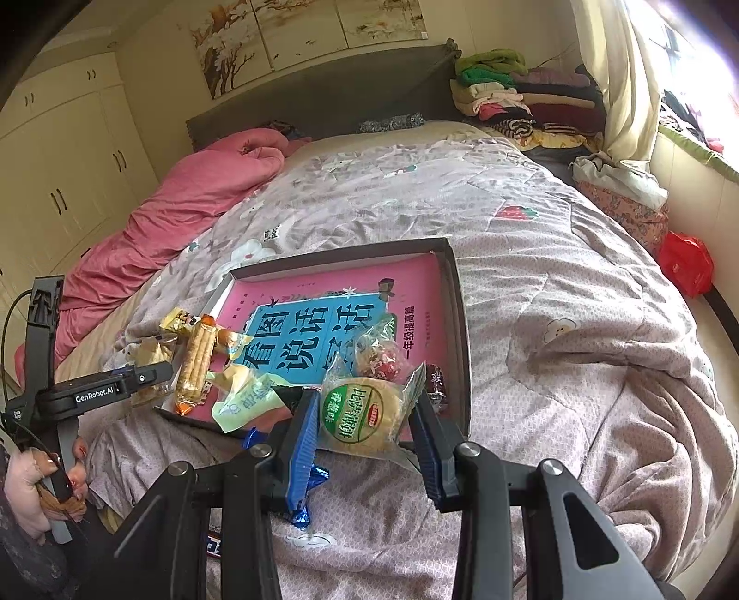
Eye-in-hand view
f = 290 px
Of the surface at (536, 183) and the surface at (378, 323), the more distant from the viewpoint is the surface at (536, 183).
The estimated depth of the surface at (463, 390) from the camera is 18.7 cm.
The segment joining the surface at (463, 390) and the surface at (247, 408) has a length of 17.5 cm.
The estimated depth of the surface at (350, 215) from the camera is 49.7 cm.
